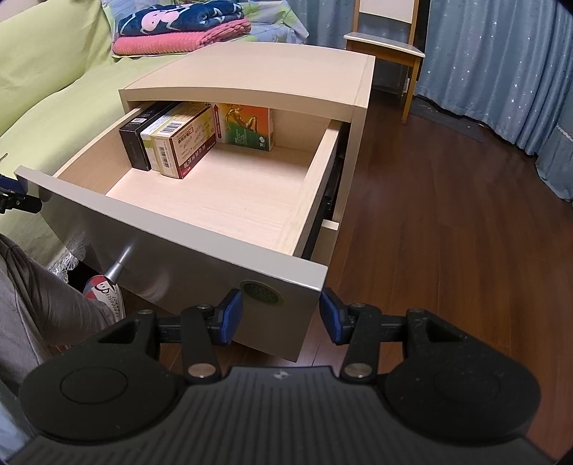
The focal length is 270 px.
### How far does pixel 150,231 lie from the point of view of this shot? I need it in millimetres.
approx. 131 millimetres

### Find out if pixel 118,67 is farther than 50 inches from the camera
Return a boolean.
false

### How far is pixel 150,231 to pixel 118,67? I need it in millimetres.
approx. 952 millimetres

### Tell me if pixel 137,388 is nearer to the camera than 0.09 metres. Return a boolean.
true

